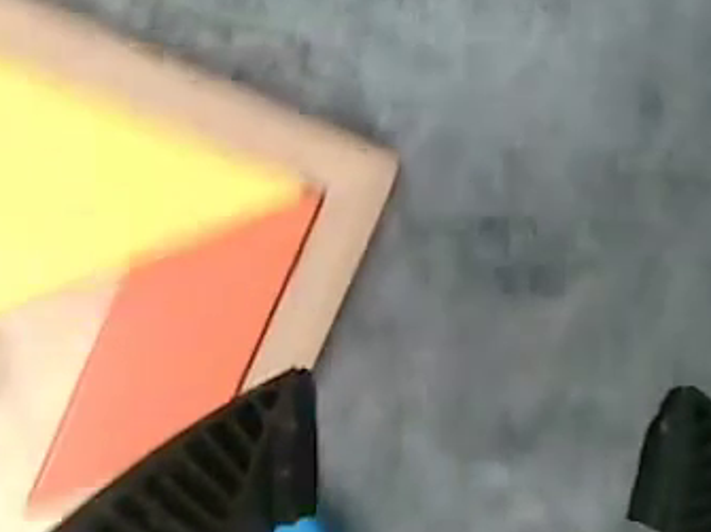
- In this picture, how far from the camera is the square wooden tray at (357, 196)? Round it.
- 17 cm
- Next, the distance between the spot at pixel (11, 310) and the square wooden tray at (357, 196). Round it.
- 6 cm
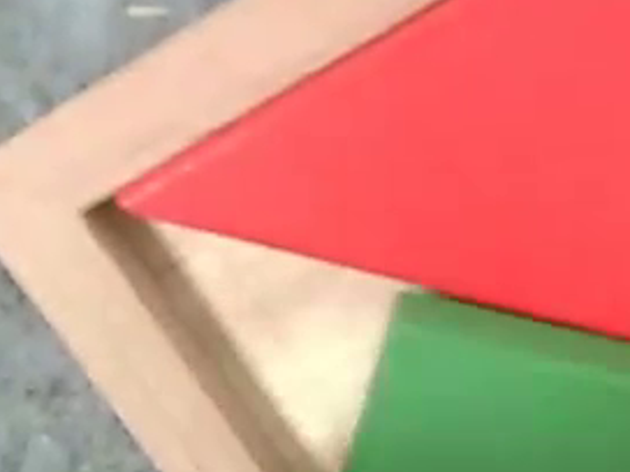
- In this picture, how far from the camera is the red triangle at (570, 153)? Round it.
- 11 cm
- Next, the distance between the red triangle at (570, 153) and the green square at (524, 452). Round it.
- 3 cm
